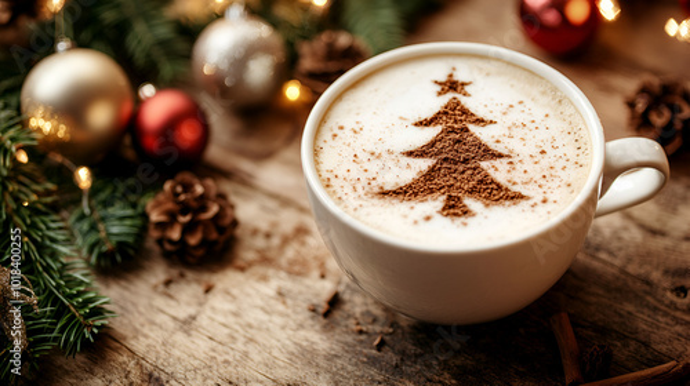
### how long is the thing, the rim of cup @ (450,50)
about 4.9 inches

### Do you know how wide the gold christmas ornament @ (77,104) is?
about 2.3 inches

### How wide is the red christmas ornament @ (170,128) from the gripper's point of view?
about 1.5 inches

